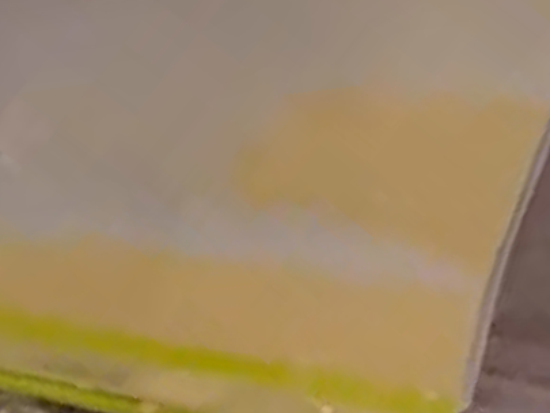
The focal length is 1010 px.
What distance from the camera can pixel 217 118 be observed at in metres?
0.352

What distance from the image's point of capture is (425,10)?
0.300m

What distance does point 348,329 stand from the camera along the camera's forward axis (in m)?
0.428

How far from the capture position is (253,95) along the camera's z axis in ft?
1.125

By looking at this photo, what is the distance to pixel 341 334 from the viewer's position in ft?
1.415

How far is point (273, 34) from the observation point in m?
0.324

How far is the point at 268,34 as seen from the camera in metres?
0.324

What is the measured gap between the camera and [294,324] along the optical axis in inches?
17.06
